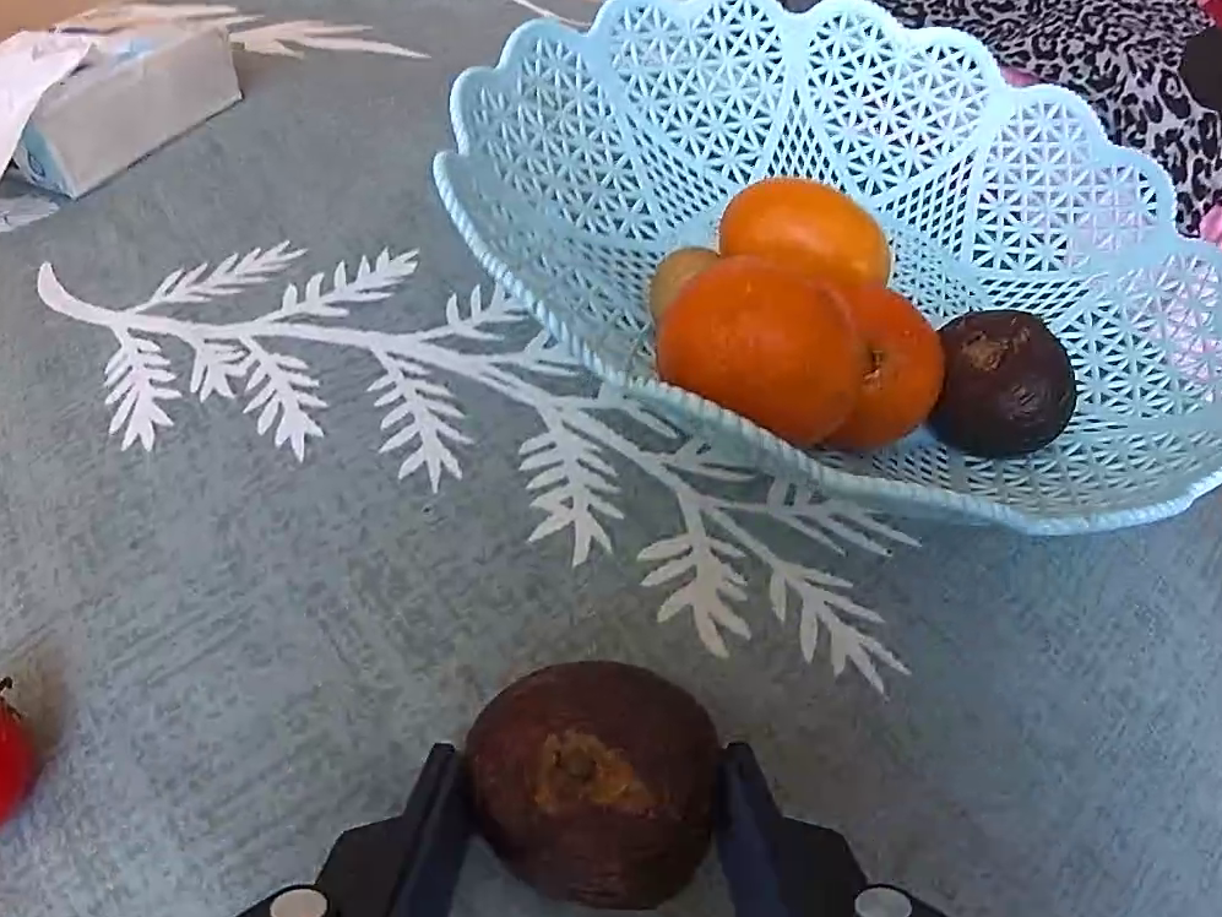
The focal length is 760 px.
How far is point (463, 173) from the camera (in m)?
0.148
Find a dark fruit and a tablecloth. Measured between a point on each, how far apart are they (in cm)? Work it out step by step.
Dark fruit: pixel (593, 799), depth ≈ 10.4 cm
Tablecloth: pixel (256, 548), depth ≈ 14.5 cm
Offset in the image plane ≈ 7.8 cm
Depth offset = 14.5 − 10.4 = 4.1 cm
Straight-line distance = √(offset in the image plane² + depth offset²) = √(7.8² + 4.1²) = 8.8 cm
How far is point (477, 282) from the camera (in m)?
0.197
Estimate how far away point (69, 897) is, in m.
0.103
